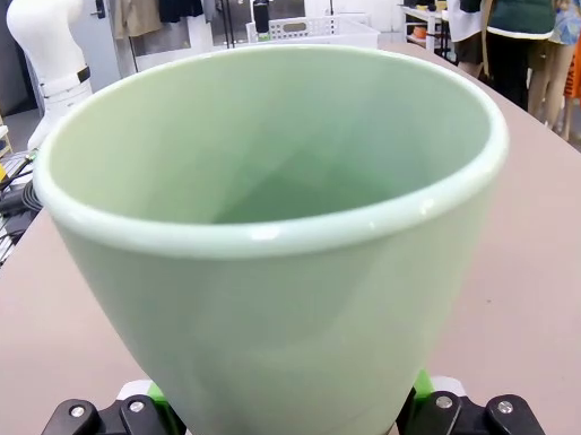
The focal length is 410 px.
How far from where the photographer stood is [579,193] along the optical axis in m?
0.32

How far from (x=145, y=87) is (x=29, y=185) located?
711 mm

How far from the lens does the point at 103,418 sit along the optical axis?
0.10 metres

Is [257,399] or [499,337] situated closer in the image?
[257,399]

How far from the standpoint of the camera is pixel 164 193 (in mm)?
113

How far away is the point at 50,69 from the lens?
26.01 inches

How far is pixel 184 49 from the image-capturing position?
3710 millimetres

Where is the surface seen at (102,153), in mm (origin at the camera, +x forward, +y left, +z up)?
(90, 45, 15)

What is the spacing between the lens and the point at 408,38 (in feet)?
9.68

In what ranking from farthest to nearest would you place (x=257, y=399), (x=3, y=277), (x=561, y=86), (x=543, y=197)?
(x=561, y=86), (x=543, y=197), (x=3, y=277), (x=257, y=399)

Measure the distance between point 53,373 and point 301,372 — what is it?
0.22m

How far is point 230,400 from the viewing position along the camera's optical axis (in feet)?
0.24

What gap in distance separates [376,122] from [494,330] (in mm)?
166

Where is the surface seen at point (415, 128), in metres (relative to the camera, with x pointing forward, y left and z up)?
(0.103, -0.033, 0.024)

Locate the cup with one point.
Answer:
(275, 218)

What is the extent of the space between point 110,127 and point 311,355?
2.80 inches

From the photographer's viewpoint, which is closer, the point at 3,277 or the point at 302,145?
the point at 302,145

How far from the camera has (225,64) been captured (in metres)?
0.11
